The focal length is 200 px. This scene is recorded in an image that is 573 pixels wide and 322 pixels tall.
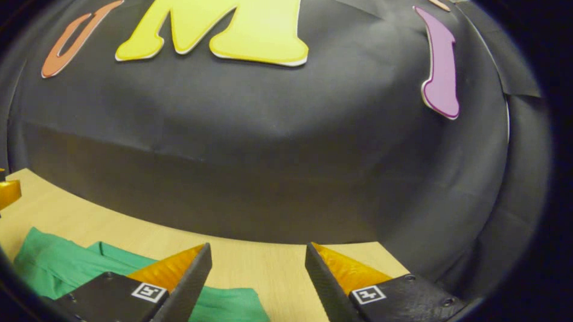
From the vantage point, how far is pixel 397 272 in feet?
0.982

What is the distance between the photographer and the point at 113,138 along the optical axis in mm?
220

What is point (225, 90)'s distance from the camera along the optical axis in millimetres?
239

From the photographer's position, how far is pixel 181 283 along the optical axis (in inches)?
2.81

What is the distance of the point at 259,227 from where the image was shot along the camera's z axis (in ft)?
1.055

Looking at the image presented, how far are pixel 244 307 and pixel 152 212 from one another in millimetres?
248

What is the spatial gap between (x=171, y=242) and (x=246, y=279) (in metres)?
0.157

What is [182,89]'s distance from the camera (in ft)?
0.752

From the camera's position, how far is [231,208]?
0.296 metres

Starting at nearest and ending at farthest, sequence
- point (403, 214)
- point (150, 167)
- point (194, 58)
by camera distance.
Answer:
point (194, 58) < point (150, 167) < point (403, 214)

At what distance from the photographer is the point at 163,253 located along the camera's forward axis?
0.240m

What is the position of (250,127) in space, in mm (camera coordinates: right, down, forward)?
(-47, -51, 252)

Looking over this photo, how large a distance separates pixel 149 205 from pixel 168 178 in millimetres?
88

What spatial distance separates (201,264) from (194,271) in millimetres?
16

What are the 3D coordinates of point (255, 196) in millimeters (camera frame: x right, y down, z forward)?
(-48, 63, 292)

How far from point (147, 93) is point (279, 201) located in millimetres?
285

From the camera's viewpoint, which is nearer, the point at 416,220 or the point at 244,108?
the point at 244,108

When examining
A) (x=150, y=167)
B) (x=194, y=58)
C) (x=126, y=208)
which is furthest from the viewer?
(x=126, y=208)

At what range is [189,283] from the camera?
0.078 meters

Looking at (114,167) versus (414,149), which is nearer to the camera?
(114,167)

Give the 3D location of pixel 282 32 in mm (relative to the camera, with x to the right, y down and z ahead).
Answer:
(3, -222, 235)

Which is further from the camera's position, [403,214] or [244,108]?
[403,214]

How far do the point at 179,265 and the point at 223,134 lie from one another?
197 mm
